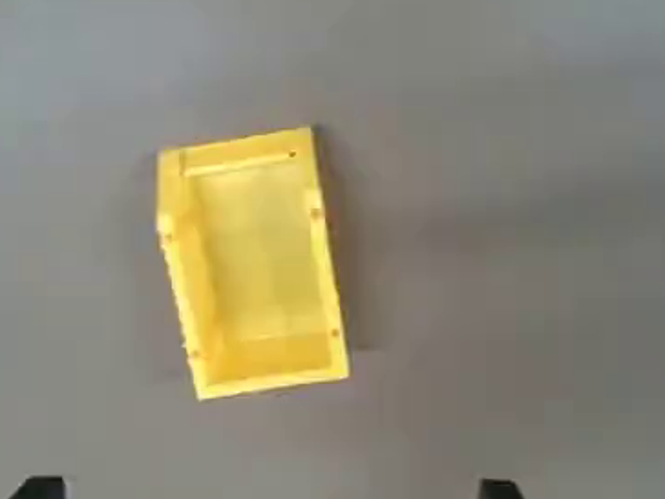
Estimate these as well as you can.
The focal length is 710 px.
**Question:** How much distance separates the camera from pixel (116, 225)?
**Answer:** 556 mm

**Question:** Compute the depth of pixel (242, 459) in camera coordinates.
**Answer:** 610 mm

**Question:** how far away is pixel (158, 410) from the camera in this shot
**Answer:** 597 mm

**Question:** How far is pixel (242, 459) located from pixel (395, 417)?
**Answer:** 138 mm

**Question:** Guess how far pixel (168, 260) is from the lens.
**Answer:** 496 mm

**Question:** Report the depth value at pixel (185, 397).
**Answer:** 594 mm

